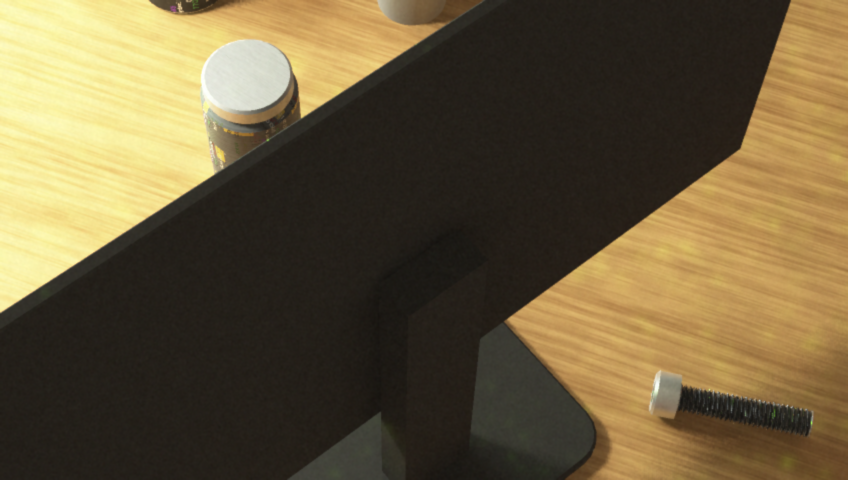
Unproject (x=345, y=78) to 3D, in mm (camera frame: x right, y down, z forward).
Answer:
(-61, -125, 1274)

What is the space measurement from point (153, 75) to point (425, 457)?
0.401 m

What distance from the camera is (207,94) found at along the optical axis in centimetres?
110.0

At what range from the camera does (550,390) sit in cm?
113.6

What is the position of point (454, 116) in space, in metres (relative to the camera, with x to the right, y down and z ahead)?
(0.015, -0.059, 0.788)

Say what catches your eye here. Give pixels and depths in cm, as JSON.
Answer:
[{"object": "bolt", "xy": [725, 406], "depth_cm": 112.1}]

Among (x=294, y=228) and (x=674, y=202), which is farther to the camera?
(x=674, y=202)

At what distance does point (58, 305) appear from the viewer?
0.670 metres

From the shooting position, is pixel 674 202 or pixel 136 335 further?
pixel 674 202

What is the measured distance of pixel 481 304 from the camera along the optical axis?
92.2cm

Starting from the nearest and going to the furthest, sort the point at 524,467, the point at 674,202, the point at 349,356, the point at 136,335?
the point at 136,335 < the point at 349,356 < the point at 524,467 < the point at 674,202

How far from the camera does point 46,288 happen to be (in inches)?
26.15

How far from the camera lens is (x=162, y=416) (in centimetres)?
81.4

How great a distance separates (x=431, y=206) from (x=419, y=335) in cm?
8.3

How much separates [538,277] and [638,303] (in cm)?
16.8

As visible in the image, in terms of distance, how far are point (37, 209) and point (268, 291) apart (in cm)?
47.3

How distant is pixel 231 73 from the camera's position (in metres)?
1.108

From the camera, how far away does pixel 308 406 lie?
0.935 metres
